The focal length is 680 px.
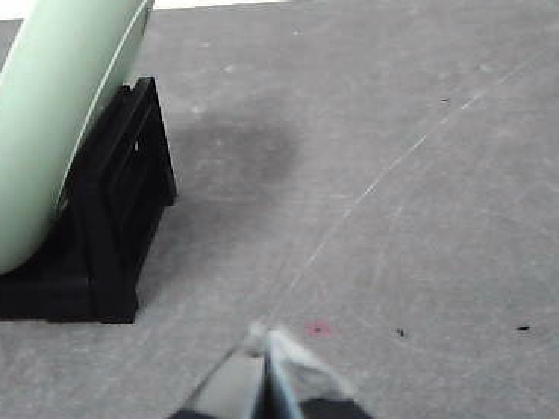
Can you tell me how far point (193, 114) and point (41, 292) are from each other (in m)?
0.233

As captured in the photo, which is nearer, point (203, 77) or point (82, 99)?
point (82, 99)

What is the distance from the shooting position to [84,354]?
31.1cm

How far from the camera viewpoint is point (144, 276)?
0.357 metres

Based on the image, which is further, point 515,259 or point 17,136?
point 515,259

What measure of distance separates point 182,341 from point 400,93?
0.958ft

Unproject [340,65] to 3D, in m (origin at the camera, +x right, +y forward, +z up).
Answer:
(0.051, 0.581, 0.122)

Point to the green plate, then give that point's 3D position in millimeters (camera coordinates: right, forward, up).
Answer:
(59, 82), at (-78, 242, 45)

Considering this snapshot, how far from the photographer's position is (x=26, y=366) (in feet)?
1.006

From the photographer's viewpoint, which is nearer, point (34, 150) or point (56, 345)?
point (34, 150)

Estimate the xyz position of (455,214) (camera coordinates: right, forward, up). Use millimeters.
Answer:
(98, 382, -3)

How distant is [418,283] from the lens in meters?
0.334

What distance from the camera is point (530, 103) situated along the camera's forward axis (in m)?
0.488

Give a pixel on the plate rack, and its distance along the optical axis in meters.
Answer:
(112,271), 0.313 meters

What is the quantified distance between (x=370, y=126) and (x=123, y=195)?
213 mm

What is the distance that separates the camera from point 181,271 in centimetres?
35.8

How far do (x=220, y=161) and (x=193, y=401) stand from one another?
0.364 metres

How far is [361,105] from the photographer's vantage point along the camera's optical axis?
1.675 ft

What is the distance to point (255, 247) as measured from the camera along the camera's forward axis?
37.1 centimetres
